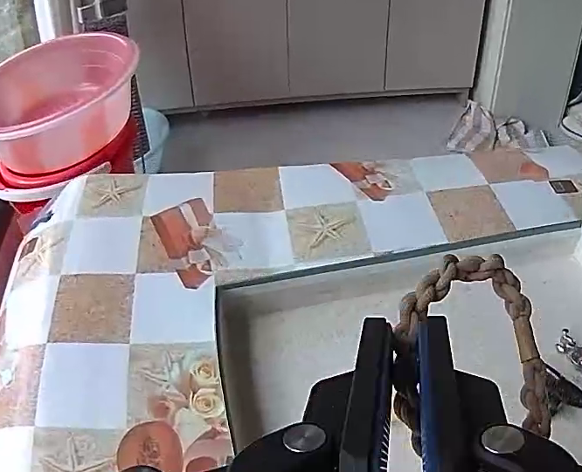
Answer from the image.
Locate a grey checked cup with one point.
I don't see the grey checked cup anywhere in the frame.
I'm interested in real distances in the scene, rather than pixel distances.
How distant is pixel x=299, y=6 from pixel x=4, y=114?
0.82 metres
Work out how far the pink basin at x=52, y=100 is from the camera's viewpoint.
1.11 metres
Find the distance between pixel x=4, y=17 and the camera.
1.22 metres
